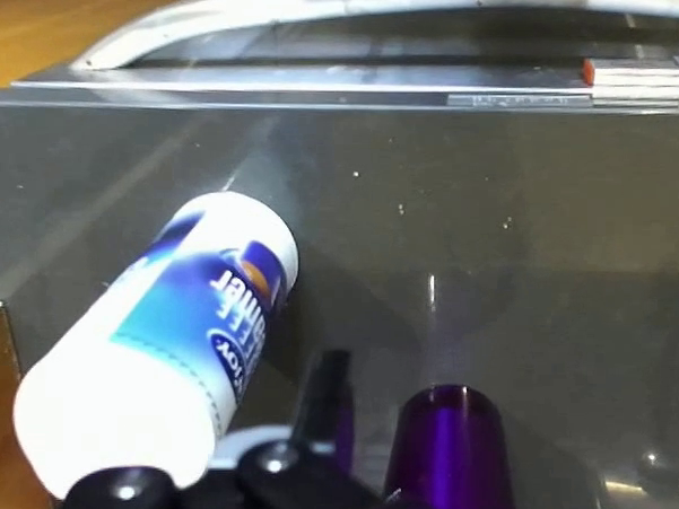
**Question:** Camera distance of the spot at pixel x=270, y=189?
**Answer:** Approximately 47.1 cm.

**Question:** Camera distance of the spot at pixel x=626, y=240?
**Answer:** Approximately 45.2 cm.

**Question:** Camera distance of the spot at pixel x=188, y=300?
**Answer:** Approximately 36.0 cm.

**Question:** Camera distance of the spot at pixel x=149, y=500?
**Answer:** Approximately 10.5 cm.

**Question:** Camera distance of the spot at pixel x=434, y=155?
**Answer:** Approximately 44.9 cm.

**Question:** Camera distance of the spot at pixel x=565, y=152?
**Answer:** Approximately 43.7 cm.

